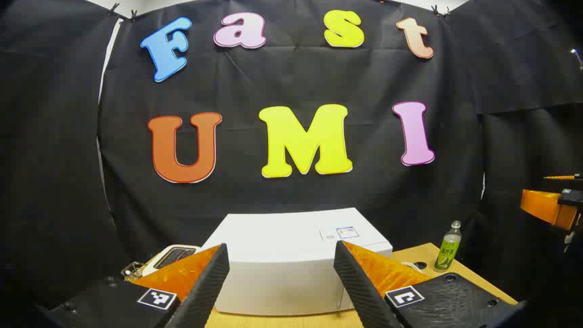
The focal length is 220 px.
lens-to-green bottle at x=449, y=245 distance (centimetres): 47.8
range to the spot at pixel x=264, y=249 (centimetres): 41.5
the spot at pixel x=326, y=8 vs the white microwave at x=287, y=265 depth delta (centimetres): 39.7
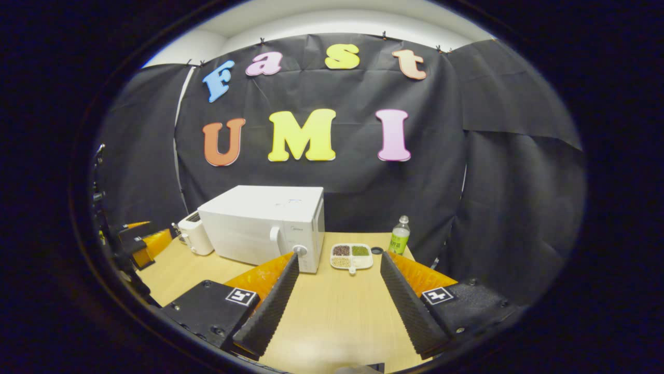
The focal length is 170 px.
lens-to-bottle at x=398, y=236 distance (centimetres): 52.3
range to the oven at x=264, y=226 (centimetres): 44.4
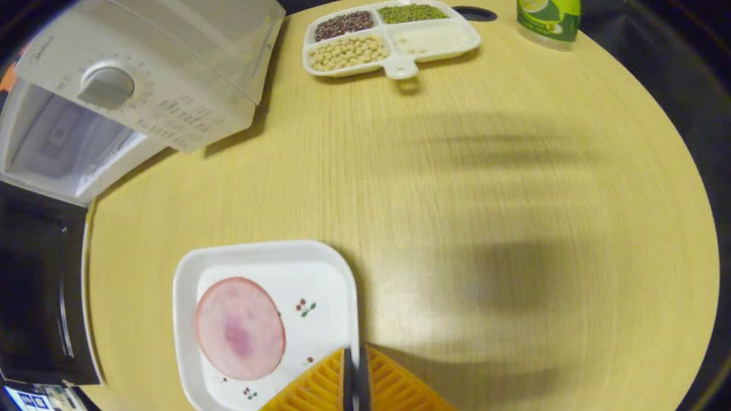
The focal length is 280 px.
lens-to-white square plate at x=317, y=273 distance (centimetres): 15.5
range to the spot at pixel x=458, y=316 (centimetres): 12.7
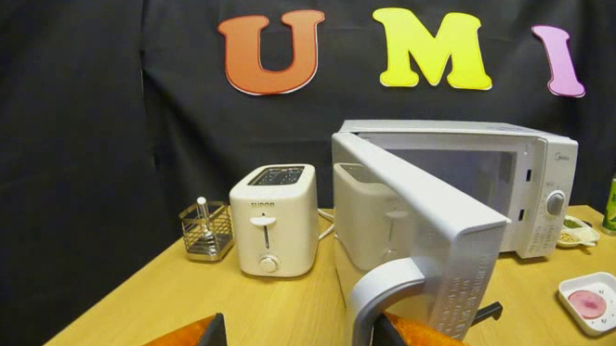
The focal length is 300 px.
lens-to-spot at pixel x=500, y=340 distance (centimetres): 24.6
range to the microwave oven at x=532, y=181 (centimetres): 38.0
